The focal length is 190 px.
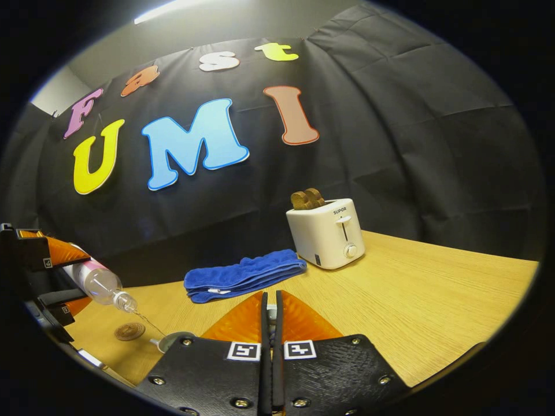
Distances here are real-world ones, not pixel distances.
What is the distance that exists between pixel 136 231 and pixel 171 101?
0.658m

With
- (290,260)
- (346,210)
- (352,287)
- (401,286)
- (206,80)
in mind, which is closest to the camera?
(401,286)

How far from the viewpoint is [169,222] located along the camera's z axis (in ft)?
1.901

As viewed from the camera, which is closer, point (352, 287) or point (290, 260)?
point (352, 287)

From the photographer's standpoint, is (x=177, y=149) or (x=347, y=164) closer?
(x=177, y=149)

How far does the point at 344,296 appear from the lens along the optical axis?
28.4 centimetres

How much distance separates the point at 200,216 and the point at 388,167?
719mm

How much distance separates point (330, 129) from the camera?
728 millimetres

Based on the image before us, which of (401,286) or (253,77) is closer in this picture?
(401,286)

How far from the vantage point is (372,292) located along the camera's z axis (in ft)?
0.861

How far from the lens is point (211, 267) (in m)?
0.609

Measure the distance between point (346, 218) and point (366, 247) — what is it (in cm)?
16.9

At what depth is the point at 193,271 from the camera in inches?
20.73

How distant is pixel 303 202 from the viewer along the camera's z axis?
1.632 feet

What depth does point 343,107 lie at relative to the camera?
68.2 centimetres

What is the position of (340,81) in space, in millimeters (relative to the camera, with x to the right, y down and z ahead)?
(307, -682, 645)

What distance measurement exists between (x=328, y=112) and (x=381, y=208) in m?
0.536

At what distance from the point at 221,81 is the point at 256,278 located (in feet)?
3.079

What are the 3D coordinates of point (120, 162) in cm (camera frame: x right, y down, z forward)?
(-64.2, -22.4, 53.9)

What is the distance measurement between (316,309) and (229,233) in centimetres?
43.7

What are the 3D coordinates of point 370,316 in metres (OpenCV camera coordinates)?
(0.138, 0.177, 0.201)

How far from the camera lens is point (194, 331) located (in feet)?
0.824

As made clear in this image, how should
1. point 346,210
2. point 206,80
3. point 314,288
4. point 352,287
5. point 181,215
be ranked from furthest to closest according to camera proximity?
point 206,80, point 181,215, point 346,210, point 314,288, point 352,287
